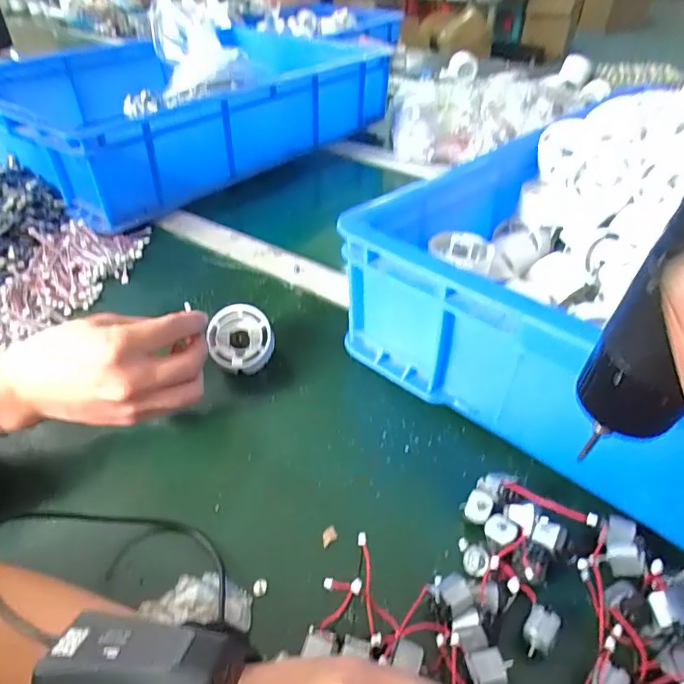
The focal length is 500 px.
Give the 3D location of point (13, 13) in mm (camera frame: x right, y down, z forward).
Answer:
(-1331, -1334, 2026)

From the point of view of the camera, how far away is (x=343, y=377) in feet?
1.40

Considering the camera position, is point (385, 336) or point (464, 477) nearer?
point (464, 477)

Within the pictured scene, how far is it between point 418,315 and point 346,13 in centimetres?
136.6

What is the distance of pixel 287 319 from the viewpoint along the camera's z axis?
0.49 metres

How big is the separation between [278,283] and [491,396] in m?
0.26

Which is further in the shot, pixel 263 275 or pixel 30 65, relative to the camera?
pixel 30 65

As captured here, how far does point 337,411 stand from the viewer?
40.3 cm

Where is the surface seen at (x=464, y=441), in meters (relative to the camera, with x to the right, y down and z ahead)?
(0.094, 0.077, 0.383)

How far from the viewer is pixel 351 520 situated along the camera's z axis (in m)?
0.34

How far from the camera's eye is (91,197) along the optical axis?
591 millimetres

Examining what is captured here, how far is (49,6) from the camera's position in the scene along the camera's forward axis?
2.04m

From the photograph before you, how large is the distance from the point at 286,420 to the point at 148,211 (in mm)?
362

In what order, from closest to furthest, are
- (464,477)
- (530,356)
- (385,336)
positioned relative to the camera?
(530,356) → (464,477) → (385,336)

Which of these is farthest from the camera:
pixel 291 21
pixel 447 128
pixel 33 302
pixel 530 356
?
pixel 291 21

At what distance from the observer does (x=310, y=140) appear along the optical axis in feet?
2.71

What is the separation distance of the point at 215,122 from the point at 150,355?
15.82 inches

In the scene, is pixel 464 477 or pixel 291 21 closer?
pixel 464 477

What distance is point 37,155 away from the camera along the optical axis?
23.90 inches

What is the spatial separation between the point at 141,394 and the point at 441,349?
0.21 metres

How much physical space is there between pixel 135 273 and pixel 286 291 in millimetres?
184

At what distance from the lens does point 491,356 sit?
32.5cm

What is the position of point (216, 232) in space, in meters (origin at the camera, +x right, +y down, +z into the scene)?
(-0.157, -0.136, 0.622)
